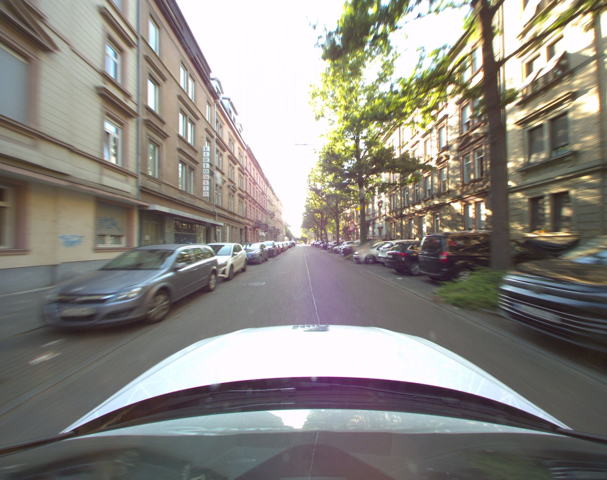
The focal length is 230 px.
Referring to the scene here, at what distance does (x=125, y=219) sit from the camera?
10780mm

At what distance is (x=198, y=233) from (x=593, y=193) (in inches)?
892

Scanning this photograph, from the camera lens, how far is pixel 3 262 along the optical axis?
6.28 m

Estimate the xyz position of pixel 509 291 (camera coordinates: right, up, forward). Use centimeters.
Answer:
(311, -81, 350)

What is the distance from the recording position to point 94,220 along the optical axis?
8.90m

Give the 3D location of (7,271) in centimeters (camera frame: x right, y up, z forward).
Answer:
(-840, -91, 635)

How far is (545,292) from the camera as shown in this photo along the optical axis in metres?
3.05

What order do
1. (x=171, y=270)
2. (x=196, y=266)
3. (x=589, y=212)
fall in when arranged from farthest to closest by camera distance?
(x=589, y=212), (x=196, y=266), (x=171, y=270)

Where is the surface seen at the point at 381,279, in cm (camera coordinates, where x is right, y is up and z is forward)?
(293, -159, 899)

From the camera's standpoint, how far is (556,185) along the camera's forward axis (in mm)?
10358

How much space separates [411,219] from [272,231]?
131ft

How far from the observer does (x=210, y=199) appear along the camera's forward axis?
20.4 metres

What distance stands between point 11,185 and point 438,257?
1306cm

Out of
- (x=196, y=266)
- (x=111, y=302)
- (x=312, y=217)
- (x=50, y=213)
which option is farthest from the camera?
(x=312, y=217)

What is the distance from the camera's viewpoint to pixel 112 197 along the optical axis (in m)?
9.09

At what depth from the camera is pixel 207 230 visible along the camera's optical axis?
20.2 metres

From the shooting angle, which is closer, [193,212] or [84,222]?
[84,222]

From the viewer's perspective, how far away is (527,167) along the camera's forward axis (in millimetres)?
11496

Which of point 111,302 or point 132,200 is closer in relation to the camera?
point 111,302

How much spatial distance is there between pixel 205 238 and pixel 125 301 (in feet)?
53.4

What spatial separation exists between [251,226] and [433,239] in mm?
32765

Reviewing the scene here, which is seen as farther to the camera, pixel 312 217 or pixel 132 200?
pixel 312 217

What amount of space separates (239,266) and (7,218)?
7.13 meters
